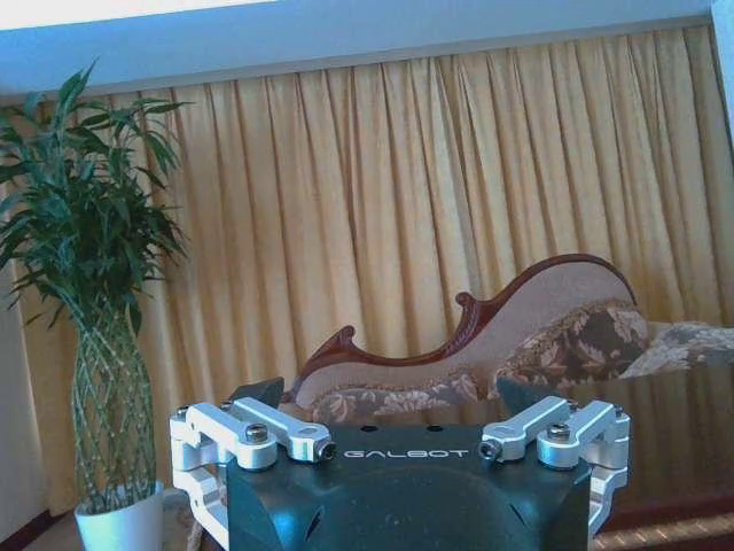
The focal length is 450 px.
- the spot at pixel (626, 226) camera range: 8.9 feet
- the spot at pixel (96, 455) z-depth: 6.0 feet
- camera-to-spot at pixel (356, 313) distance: 8.5 feet
